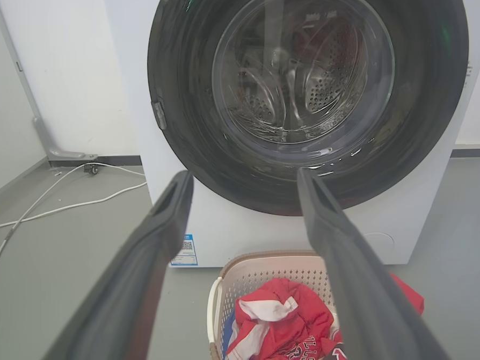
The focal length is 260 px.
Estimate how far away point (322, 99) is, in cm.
49.3
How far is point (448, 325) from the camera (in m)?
0.546
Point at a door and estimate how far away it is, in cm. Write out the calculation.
Position in the image: (184, 80)
Opposite edges: (150, 94), (458, 94)
Size in pixels = 458 - 150 = 308 px
Actual size: about 48.7 cm
Distance = focal length * actual size / size in pixels = 260 * 48.7 / 308 = 41.1 cm
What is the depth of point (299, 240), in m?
0.608
